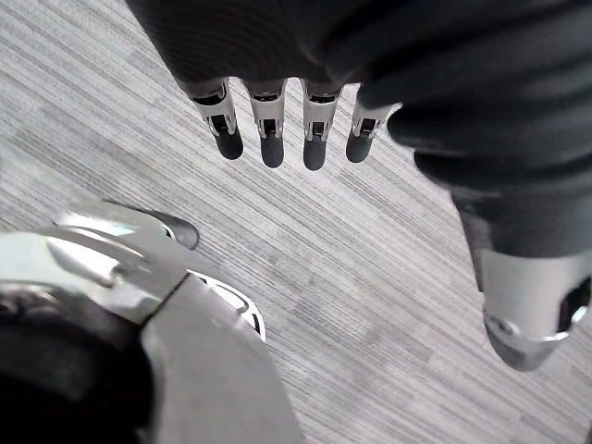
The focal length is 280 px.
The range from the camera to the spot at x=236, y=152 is 16.2cm.
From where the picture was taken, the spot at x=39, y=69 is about 49.2cm away.
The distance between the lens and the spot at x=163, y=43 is 7.7cm.
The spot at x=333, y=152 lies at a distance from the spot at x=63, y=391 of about 61.4cm.
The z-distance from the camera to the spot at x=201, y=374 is 10.3cm.
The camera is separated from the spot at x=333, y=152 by 63.8cm.
